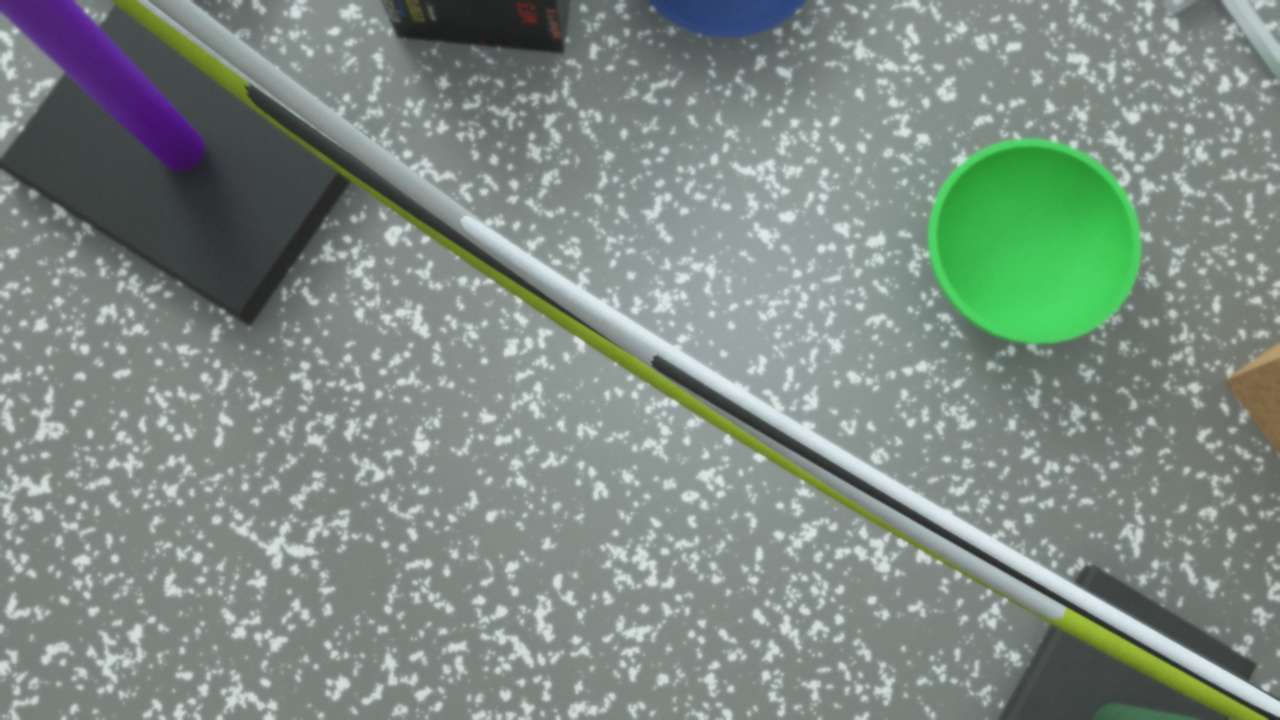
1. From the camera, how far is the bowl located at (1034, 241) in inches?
Estimated at 21.3 in.
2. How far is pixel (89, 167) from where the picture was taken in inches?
About 21.2 in.
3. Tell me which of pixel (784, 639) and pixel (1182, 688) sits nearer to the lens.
Pixel (1182, 688) is closest.
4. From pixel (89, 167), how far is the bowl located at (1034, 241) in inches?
About 15.2 in apart.
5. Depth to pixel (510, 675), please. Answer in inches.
20.2 in from the camera.
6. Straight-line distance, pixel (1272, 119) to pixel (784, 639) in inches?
roughly 11.7 in
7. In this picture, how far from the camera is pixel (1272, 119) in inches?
Maybe 21.8 in.
